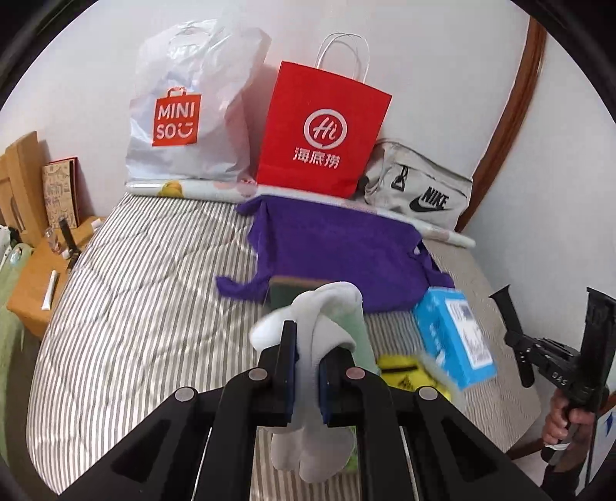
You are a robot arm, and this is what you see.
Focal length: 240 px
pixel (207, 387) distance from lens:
20 centimeters
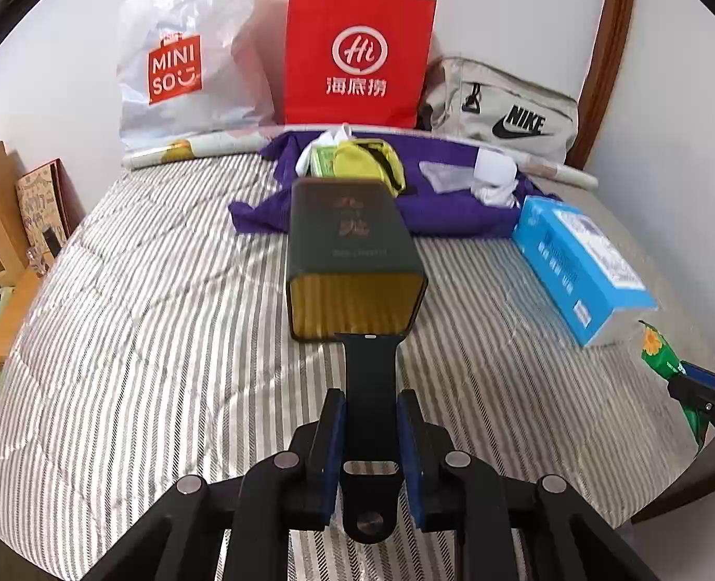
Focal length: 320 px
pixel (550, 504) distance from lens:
5 centimeters
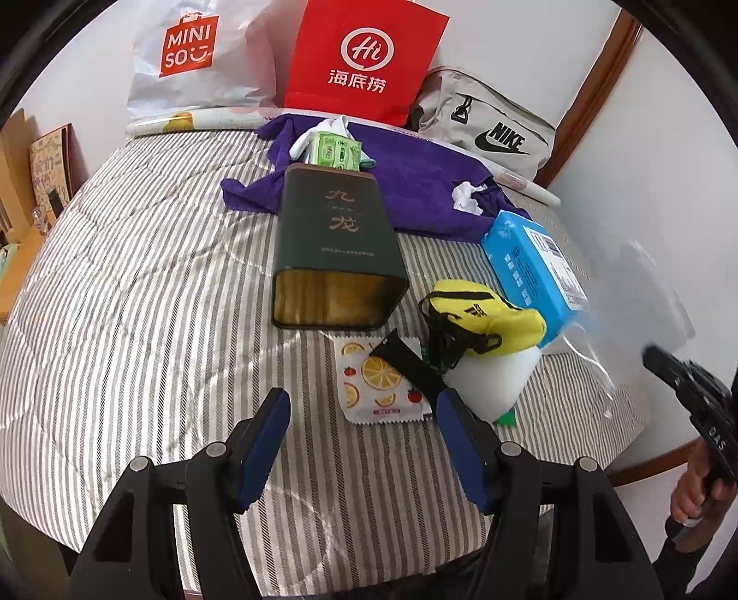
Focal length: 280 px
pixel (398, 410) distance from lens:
18 centimeters
